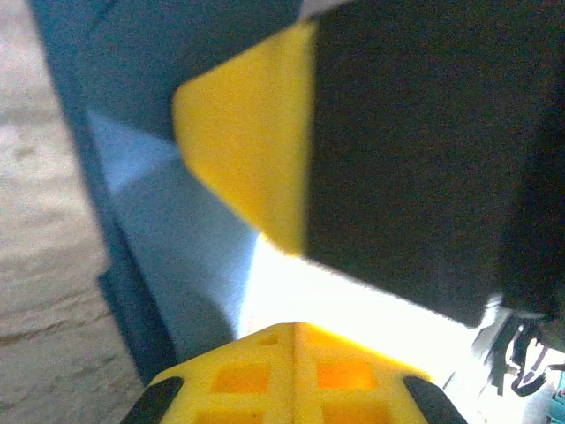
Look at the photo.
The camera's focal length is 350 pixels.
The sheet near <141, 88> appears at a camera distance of 2.8 in.
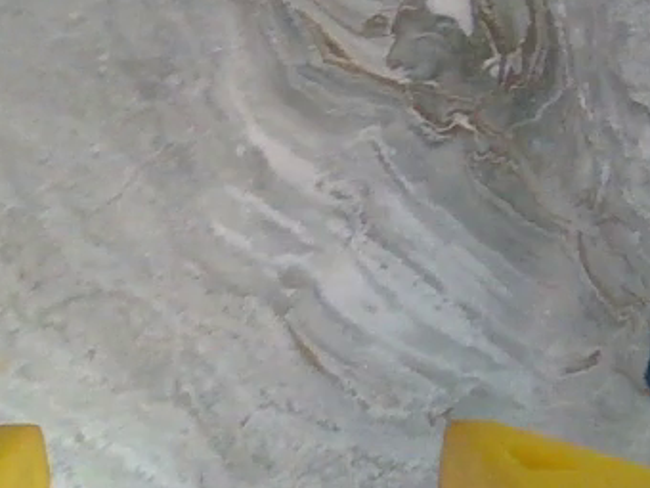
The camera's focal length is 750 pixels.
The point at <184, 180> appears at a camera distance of 6.7 in.
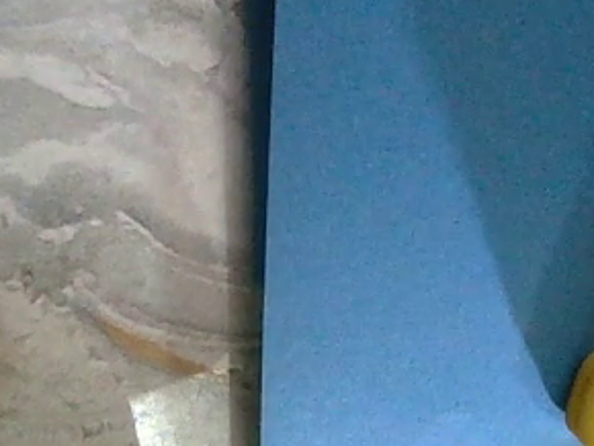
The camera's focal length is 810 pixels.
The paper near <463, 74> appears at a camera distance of 4.5 in.
